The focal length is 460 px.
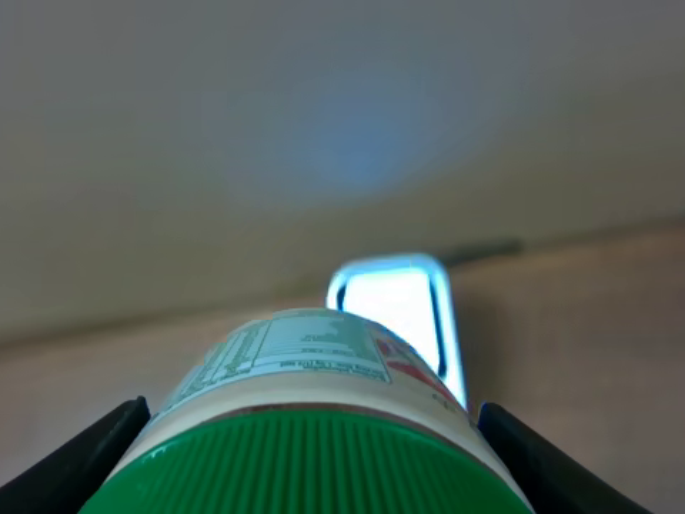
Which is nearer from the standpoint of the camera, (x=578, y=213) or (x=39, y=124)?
(x=39, y=124)

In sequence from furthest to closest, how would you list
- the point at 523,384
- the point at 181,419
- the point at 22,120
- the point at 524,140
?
the point at 523,384 > the point at 524,140 > the point at 22,120 > the point at 181,419

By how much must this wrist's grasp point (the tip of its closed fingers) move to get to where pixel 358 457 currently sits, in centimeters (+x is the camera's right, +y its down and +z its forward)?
(0.8, -0.9, -3.7)

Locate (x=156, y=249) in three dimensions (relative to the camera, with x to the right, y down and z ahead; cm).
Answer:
(-15.4, -0.6, 37.4)

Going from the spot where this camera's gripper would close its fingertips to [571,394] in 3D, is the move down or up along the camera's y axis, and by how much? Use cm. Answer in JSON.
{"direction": "down", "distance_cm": 7.1}

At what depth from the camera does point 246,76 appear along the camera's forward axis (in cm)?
25.5

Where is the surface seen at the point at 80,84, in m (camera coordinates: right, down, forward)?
(-0.145, -0.096, 0.247)

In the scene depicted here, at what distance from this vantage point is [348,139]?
30.3cm

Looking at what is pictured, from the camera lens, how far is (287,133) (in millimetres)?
292

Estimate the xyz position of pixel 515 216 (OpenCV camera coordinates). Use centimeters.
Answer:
(14.4, -3.4, 39.6)

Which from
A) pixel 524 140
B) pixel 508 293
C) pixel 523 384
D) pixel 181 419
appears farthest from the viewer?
pixel 508 293

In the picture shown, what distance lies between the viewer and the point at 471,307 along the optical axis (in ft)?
1.375

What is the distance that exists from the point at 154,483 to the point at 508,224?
390mm

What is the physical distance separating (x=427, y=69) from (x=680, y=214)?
0.986 ft

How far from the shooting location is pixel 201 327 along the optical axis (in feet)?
1.529

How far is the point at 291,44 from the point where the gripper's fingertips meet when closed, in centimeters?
21.0

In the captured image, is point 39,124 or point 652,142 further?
point 652,142

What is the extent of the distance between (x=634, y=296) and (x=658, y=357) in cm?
5.3

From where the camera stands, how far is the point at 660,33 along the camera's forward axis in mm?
266

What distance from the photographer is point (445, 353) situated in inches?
12.86

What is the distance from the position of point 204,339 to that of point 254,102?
27.0cm

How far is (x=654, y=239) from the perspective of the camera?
1.378ft

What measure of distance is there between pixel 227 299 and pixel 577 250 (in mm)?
330

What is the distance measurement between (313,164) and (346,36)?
3.69 inches

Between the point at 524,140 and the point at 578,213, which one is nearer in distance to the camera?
the point at 524,140

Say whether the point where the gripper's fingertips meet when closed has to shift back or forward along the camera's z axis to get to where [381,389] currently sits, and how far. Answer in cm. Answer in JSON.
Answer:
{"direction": "back", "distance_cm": 2.3}

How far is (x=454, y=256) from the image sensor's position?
439 mm
